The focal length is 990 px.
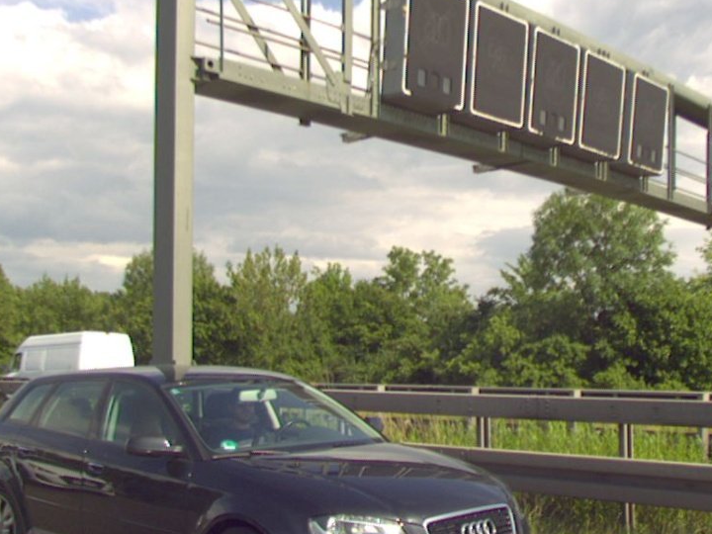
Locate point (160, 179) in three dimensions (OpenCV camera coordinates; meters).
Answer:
(-2.56, -1.12, 13.17)

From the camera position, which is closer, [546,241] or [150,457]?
[150,457]

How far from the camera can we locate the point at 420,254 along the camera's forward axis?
60537 millimetres

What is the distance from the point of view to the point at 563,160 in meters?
19.3

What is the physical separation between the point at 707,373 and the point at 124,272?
39.9 metres

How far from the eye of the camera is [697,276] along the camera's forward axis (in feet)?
138

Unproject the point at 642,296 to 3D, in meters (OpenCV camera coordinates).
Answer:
(10.73, 1.07, 36.74)

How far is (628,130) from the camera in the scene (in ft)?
66.2

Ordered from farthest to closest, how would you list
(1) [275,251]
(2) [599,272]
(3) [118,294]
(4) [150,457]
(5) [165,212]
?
(3) [118,294] → (1) [275,251] → (2) [599,272] → (5) [165,212] → (4) [150,457]

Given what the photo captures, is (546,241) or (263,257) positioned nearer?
(546,241)

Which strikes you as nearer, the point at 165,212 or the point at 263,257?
the point at 165,212

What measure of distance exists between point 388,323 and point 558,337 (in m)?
11.9

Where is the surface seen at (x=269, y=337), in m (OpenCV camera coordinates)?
(-4.31, 3.44, 49.41)

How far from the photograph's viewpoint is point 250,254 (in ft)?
173

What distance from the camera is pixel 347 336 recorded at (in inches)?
1977

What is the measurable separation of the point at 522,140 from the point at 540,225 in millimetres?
21144

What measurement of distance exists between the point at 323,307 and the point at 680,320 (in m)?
21.8

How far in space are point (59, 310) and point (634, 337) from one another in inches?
1608

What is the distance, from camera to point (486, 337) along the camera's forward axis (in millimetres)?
39200

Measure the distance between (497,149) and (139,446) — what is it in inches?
520

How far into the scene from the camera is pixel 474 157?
18.1 metres

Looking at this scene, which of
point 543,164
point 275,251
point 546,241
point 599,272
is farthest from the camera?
point 275,251

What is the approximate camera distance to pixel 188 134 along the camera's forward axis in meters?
13.1
